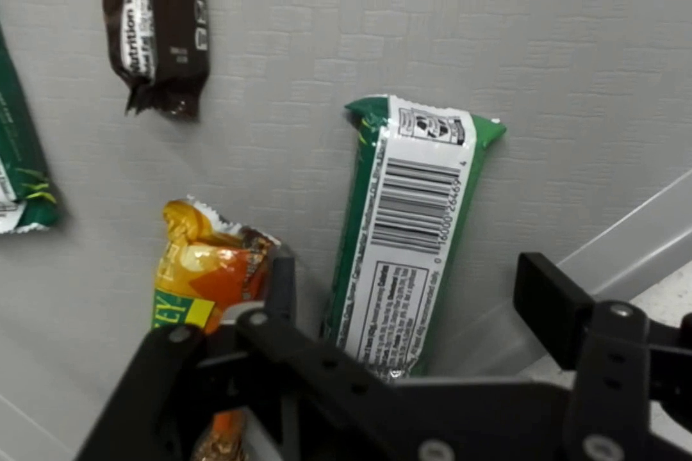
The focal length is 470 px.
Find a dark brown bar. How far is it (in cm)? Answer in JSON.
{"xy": [161, 51], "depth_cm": 14.6}
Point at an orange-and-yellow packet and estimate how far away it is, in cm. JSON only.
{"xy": [207, 269], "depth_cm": 17.1}
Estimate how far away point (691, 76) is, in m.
0.164
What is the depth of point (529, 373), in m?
0.209
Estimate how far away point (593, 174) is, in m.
0.177
